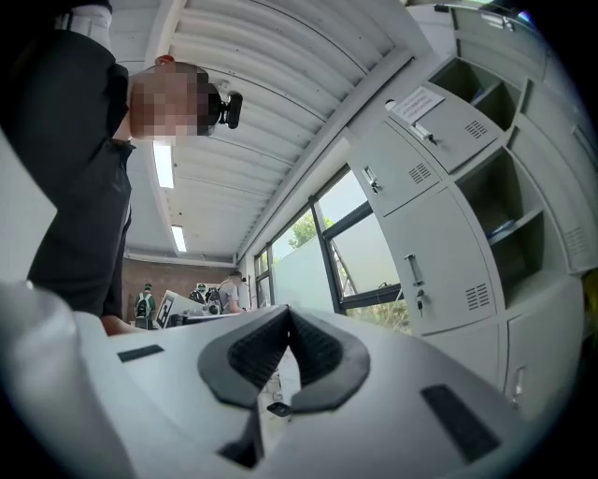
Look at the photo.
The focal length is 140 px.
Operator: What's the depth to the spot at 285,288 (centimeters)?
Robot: It's about 255.7 centimeters away.
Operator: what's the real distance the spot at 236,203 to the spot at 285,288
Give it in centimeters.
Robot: My estimate is 180.1 centimeters.
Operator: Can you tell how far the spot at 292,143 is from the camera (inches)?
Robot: That's 63.2 inches.
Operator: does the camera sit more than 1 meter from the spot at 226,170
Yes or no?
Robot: yes
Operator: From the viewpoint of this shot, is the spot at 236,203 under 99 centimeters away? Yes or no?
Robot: no
